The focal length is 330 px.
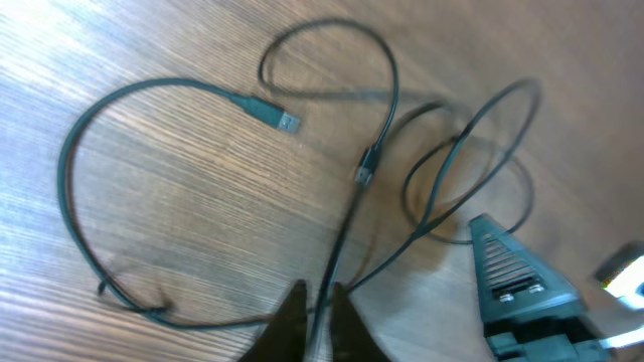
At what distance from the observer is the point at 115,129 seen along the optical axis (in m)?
0.21

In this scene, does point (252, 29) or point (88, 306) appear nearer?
point (252, 29)

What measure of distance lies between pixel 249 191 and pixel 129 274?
0.348 ft

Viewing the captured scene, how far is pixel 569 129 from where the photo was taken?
1.069 ft

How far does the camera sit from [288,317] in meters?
0.07

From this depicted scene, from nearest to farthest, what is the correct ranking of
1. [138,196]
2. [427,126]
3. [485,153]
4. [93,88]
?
[93,88] < [138,196] < [427,126] < [485,153]

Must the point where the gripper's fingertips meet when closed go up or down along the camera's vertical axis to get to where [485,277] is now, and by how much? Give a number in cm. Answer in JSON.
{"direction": "down", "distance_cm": 4.0}

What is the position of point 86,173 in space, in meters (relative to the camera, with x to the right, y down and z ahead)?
(-0.154, -0.006, 0.211)

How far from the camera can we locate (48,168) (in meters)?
0.20

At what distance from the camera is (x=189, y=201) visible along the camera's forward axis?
0.24m

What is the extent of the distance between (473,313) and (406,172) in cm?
20.2

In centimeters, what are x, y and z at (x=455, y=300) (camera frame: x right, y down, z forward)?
(14.3, 12.7, 35.0)

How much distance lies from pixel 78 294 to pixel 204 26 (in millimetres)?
207

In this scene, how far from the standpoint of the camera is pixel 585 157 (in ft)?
1.13

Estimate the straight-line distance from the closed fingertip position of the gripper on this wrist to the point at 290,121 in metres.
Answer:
0.17

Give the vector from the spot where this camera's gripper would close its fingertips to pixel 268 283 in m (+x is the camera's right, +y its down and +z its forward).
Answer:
(-0.045, 0.051, 0.180)

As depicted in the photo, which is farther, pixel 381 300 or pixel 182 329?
pixel 381 300

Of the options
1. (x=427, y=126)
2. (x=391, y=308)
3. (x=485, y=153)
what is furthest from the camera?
(x=391, y=308)

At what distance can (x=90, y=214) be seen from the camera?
219 millimetres

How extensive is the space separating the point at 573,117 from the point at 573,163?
5.1 centimetres

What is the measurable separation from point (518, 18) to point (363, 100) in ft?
0.50

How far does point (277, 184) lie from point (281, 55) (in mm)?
93

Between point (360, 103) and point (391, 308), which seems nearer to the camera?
point (360, 103)

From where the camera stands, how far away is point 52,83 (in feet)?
0.63

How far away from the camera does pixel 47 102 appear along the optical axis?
7.64 inches

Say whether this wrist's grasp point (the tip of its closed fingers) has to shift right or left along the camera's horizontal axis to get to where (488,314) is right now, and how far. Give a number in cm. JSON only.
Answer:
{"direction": "right", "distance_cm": 12.4}

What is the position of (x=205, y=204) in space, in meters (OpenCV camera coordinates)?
(-0.086, 0.016, 0.240)
